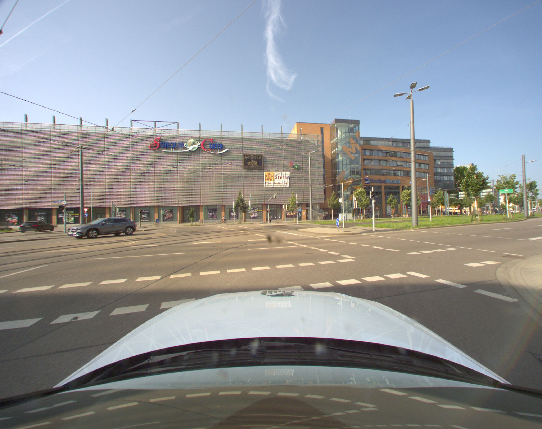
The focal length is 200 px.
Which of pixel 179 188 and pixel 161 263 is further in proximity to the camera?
pixel 179 188

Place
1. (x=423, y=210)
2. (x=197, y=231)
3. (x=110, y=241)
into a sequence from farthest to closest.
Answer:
(x=423, y=210)
(x=197, y=231)
(x=110, y=241)

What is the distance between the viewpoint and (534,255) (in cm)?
648

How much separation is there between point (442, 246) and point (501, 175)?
31407 millimetres

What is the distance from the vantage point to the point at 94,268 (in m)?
5.94

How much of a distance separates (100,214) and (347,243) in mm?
61014

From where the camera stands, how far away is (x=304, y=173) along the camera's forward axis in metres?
55.5

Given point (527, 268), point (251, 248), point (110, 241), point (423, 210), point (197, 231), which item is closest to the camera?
point (527, 268)

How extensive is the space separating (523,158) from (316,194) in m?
36.5

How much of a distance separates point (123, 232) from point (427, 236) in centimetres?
2267

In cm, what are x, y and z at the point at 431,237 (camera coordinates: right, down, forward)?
(899, 127, 1120)

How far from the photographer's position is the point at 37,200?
46243 millimetres

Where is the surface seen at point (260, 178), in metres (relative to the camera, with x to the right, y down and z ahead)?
(-2.76, -9.24, 53.35)

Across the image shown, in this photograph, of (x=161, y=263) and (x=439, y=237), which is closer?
(x=161, y=263)

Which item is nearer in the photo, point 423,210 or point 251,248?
point 251,248

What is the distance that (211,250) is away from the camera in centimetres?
849

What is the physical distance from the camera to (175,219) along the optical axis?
50.9 m

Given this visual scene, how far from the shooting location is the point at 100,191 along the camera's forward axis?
158 ft

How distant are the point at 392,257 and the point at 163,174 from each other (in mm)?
54308

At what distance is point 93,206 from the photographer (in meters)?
47.8

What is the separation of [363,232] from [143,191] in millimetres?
51552

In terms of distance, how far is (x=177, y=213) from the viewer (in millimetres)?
51149

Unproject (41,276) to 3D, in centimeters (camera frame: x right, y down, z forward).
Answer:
(-584, 154, 528)
